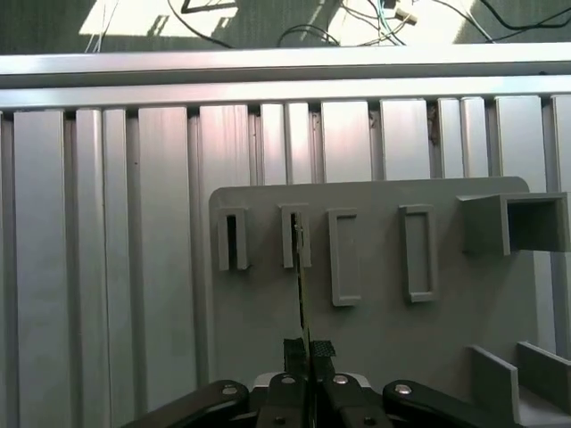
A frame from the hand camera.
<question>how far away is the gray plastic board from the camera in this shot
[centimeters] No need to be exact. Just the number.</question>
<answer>22</answer>
